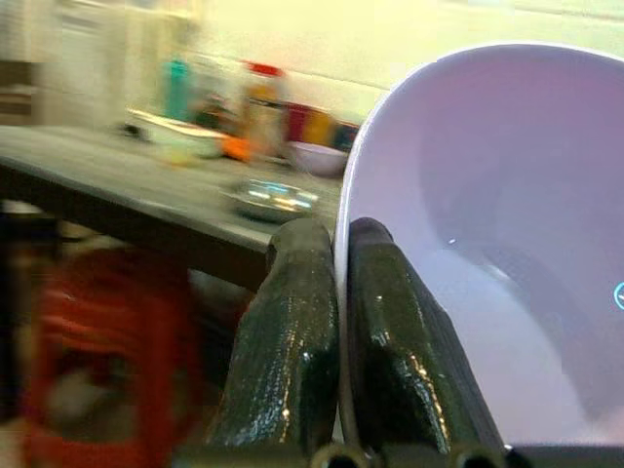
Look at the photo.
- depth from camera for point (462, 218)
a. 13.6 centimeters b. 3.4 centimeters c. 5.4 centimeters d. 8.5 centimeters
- a
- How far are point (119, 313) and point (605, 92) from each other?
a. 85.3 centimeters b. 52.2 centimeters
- a
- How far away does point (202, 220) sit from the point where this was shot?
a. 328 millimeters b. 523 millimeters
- b
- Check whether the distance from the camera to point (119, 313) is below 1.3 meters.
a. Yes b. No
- a
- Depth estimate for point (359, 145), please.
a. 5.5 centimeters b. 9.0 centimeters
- b
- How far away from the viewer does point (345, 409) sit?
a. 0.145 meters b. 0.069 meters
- b
